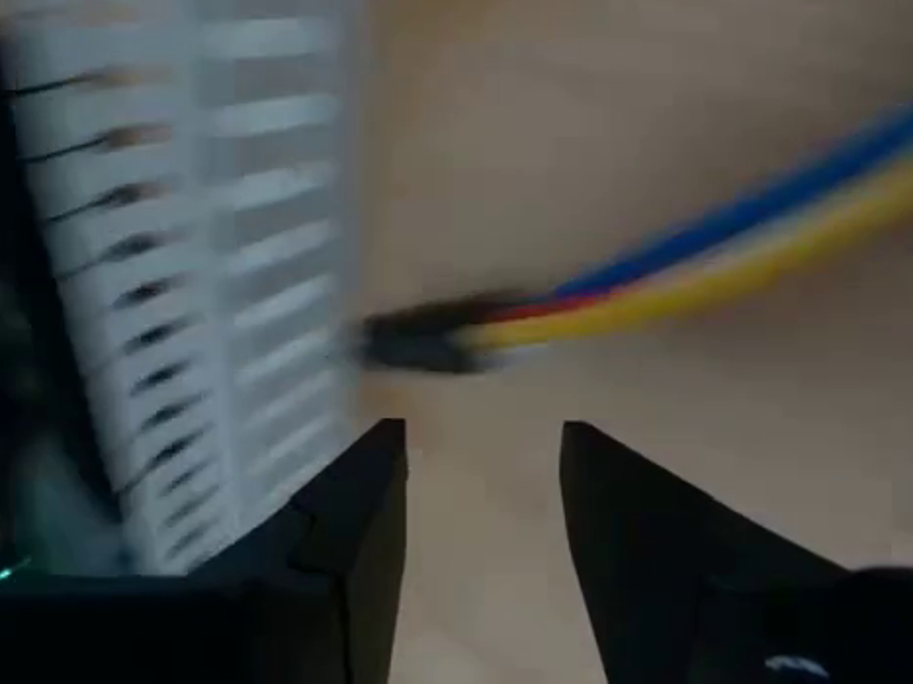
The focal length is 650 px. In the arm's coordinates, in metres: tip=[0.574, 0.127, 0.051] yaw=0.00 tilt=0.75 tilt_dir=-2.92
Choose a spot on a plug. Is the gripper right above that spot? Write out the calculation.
Plug: pixel (427, 342)
Spot straight below the gripper: (573, 375)
Gap right in the image: about -0.027 m
Gap up in the image: about 0.003 m
Image right, in the arm's axes = (cos(yaw), sin(yaw)) = (cos(0.00), sin(0.00)) = (1.000, 0.000)
Image up, in the arm's axes = (-sin(yaw), cos(yaw)) = (0.000, 1.000)
Move = gap right * image right + gap up * image up = -0.027 * (1.000, 0.000) + 0.003 * (0.000, 1.000) = (-0.027, 0.003) m
New position = tip + move = (0.574, 0.127) + (-0.027, 0.003) = (0.547, 0.130) m
Distance to move = sqrt((-0.027)^2 + 0.003^2) = 0.027 m
Lined up (within 0.02 m)? 0.027 >= 0.02, so no
